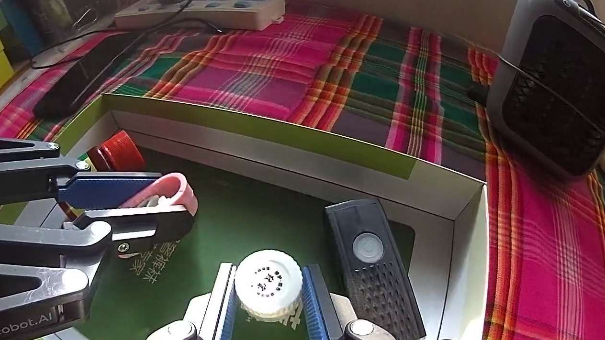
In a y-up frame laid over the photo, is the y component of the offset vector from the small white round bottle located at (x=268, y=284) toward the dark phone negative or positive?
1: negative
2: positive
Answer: 2
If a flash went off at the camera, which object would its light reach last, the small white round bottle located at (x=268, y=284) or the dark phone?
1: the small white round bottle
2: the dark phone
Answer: 2
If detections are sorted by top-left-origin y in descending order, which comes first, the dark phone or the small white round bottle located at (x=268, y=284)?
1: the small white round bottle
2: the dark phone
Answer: 1
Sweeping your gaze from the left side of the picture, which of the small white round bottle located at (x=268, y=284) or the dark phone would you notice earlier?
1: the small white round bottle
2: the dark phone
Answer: 2
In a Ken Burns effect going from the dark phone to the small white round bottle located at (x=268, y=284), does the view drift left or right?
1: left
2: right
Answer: 2
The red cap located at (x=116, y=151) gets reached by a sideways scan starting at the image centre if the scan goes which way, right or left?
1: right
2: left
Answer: 2
